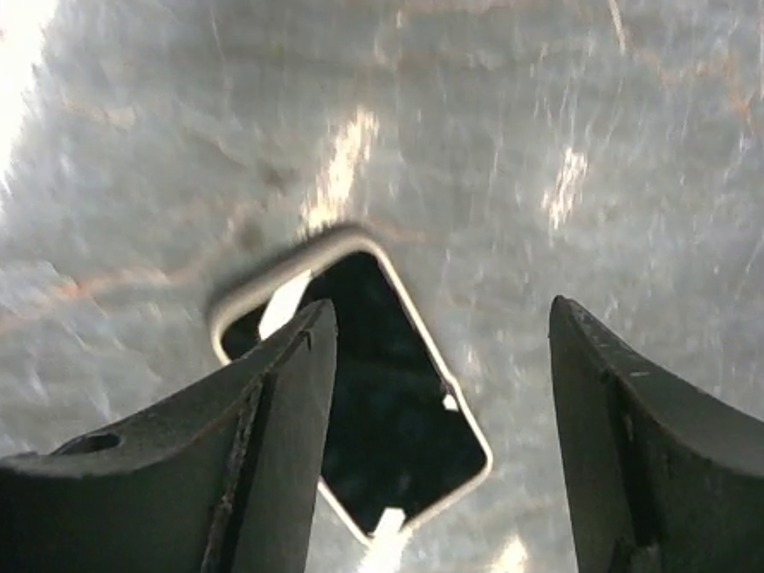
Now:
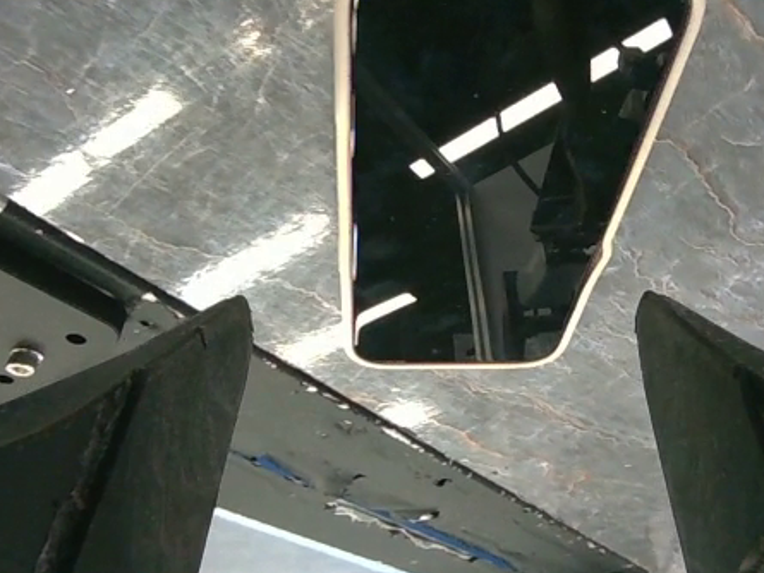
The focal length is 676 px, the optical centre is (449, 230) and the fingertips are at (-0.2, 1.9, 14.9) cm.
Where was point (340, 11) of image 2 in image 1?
[225, 358]
